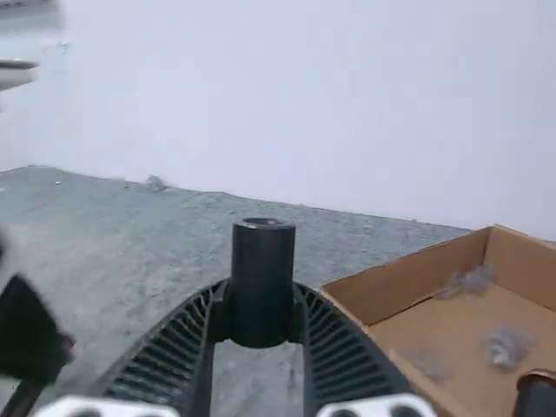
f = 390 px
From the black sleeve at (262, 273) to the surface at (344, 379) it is 4.0 centimeters.
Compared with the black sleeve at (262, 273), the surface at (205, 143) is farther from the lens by 51.0 centimeters.
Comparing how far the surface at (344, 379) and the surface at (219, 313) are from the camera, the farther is the surface at (219, 313).
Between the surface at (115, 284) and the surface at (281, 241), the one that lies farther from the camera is the surface at (115, 284).
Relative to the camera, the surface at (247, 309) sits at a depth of 11.8 centimeters.
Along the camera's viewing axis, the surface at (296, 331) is 11.8 centimeters out.
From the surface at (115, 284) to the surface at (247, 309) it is 32.7 centimeters.
